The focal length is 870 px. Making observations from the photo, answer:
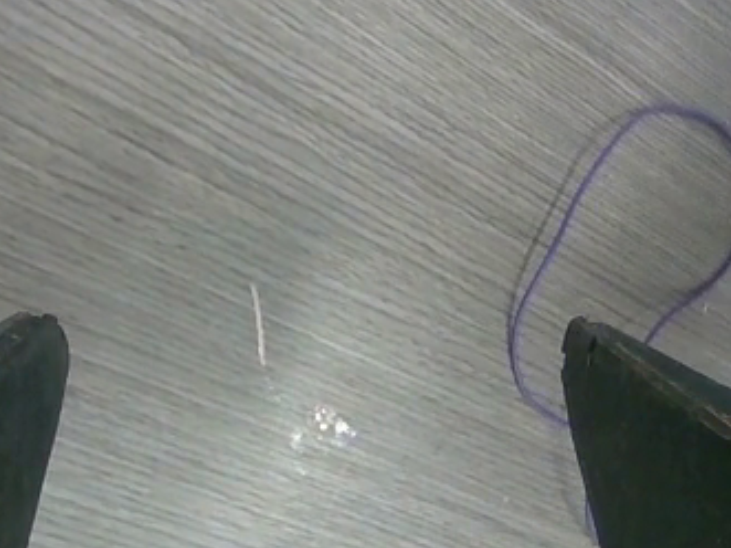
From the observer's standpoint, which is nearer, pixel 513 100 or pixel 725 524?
pixel 725 524

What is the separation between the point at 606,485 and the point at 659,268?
0.616 feet

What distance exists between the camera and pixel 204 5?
228 mm

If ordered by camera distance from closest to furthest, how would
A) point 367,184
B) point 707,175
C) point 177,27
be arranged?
point 177,27, point 367,184, point 707,175

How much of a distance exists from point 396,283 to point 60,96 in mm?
110

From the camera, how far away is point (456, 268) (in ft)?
0.888

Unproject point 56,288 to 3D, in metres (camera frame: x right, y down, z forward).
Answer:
(-0.080, 0.004, 0.222)

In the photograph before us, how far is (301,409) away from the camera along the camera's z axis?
25.5 cm

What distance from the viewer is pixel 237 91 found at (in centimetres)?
23.5

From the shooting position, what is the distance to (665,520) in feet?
0.360

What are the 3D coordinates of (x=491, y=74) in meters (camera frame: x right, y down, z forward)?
(0.039, -0.062, 0.267)

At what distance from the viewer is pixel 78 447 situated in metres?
0.230

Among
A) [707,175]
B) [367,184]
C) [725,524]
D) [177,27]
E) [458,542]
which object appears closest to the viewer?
[725,524]

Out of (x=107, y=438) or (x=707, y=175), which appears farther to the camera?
(x=707, y=175)

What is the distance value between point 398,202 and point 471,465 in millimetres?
89

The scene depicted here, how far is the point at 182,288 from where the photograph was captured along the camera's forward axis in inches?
9.28

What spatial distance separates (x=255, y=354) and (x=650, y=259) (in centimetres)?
14.4

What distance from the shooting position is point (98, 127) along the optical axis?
0.725 ft

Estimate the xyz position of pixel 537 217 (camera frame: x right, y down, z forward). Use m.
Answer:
(0.055, -0.018, 0.281)

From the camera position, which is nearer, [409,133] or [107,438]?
[107,438]

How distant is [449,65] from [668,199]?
9.7 centimetres

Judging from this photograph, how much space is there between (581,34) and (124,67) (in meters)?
0.146

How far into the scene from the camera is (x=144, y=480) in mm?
239
